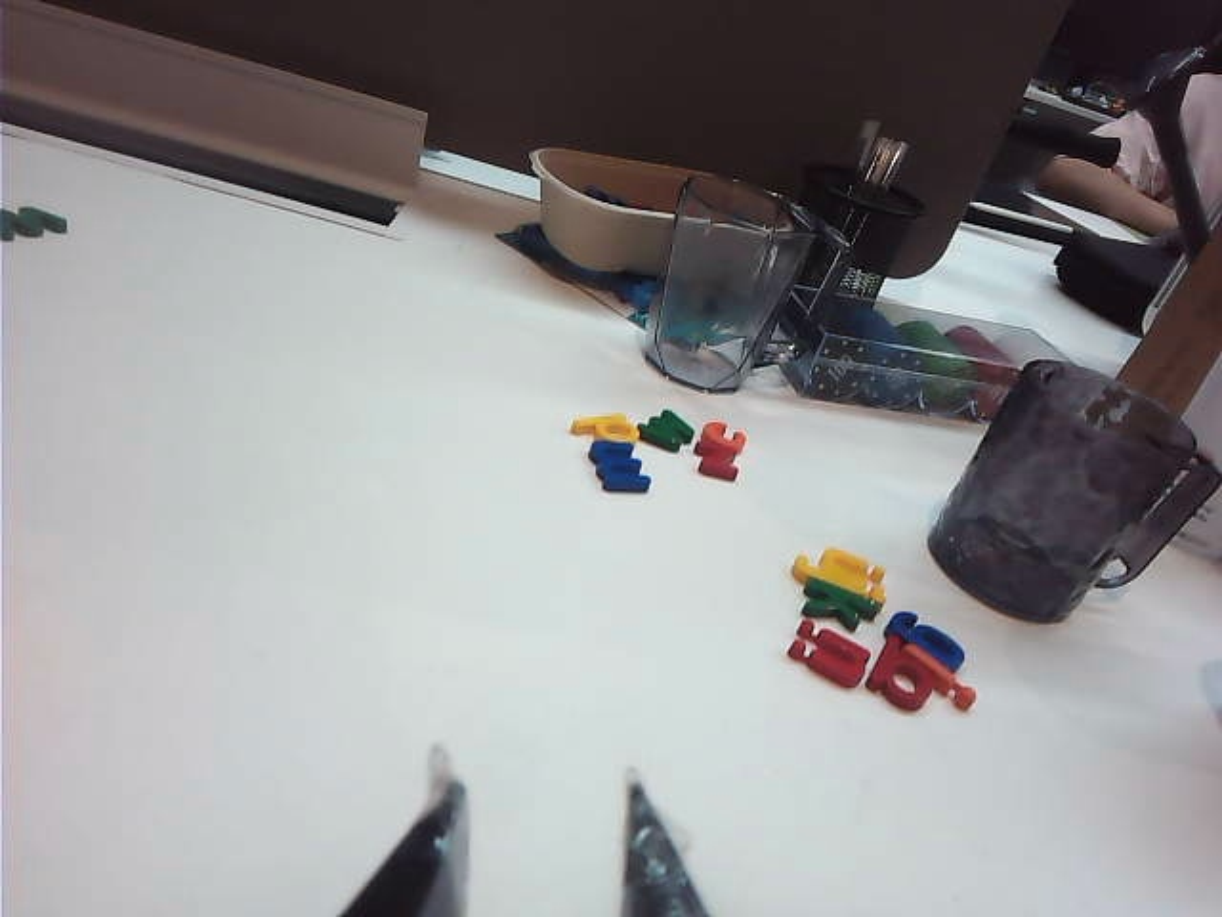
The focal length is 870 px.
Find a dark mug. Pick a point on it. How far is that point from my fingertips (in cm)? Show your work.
Where the fingertips would meet: pixel (540, 794), depth ≈ 9.6 cm
Dark mug: pixel (1083, 476), depth ≈ 36.3 cm
Ahead = object depth - fingertip depth = 36.3 - 9.6 = 26.7 cm
Right of the fingertips ≈ 20.1 cm
Down from the fingertips ≈ -2.8 cm
Total distance = sqrt(ahead^2 + right^2 + down^2) = sqrt(26.7^2 + 20.1^2 + (-2.8)^2) = 33.5 cm
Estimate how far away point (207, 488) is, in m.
0.323
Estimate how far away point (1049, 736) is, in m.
0.340
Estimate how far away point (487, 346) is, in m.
0.475
